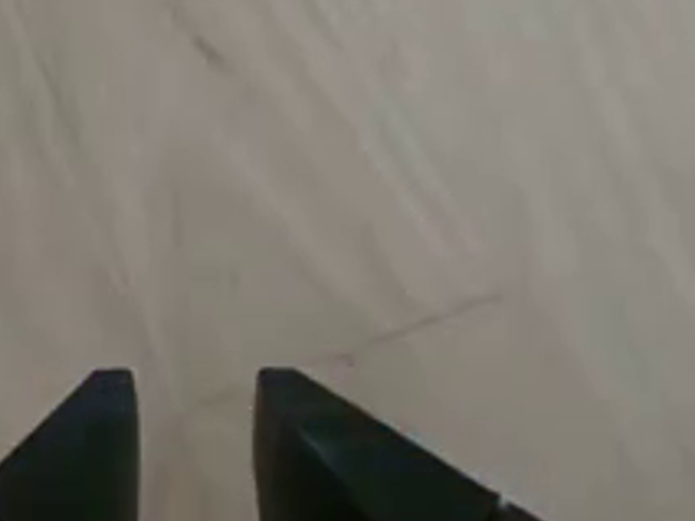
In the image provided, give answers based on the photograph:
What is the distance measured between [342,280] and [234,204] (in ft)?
0.059

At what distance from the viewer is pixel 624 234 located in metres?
0.151

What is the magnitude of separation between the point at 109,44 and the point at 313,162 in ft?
0.113

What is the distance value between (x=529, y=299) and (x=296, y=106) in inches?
1.60

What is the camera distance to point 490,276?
5.89 inches

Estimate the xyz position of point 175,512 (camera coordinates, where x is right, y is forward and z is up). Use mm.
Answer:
(-24, 144, -34)

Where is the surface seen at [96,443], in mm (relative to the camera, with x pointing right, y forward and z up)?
(-20, 82, -15)

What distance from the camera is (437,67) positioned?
153 mm

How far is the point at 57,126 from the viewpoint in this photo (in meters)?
0.149

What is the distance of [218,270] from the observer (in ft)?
0.486

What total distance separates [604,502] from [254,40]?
0.252 feet

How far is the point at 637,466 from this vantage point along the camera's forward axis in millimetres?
147

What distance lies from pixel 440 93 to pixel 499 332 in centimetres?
3.3

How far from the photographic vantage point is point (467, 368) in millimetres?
148

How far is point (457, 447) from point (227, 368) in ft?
0.103

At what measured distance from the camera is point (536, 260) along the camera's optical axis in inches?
5.91

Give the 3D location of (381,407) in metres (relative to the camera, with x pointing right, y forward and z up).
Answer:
(0.004, 0.147, -0.020)

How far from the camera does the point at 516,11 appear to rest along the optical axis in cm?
15.4
